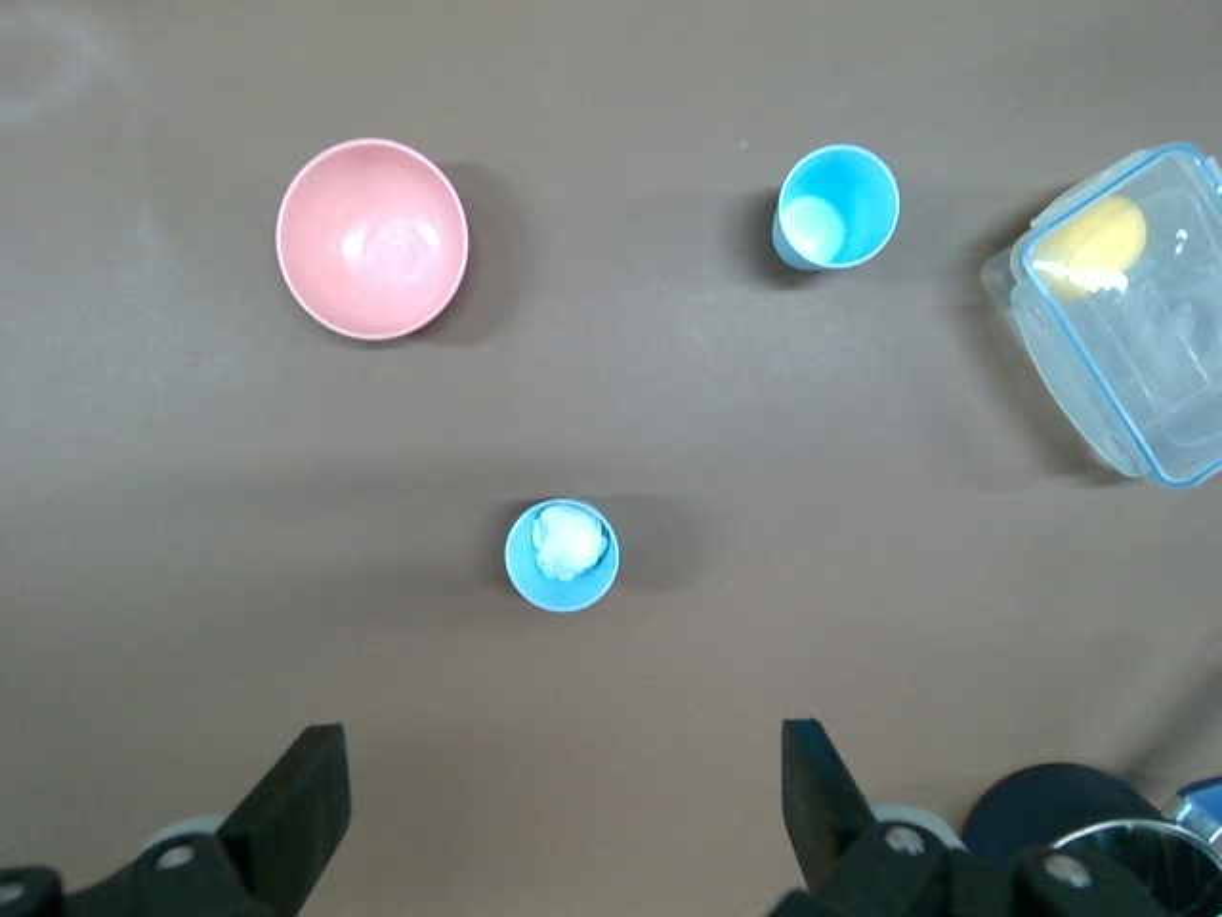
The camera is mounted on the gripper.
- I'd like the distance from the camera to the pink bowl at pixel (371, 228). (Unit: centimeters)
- 54.5 cm
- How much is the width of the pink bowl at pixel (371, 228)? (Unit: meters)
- 0.132 m
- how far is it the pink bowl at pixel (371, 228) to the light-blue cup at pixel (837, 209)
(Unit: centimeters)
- 34.2 cm
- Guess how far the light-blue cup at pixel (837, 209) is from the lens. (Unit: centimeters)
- 53.4 cm
